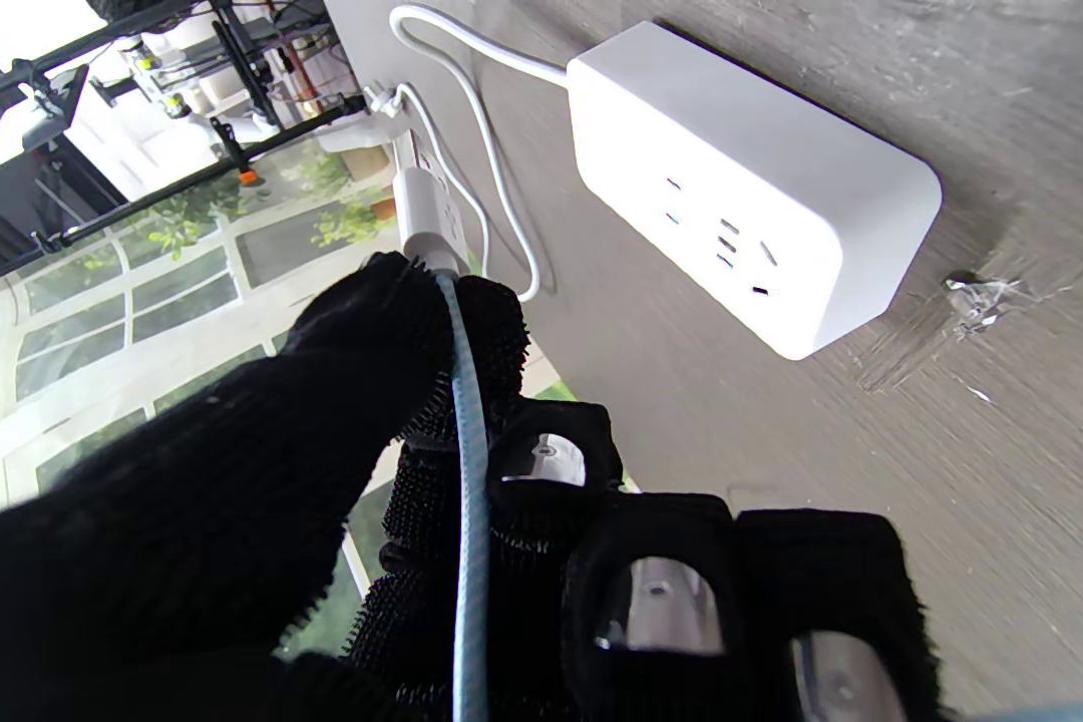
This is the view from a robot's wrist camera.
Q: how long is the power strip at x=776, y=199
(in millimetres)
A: The maximum extent of the power strip at x=776, y=199 is roughly 115 mm.
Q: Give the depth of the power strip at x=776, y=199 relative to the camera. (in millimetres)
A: The depth of the power strip at x=776, y=199 is 124 mm.
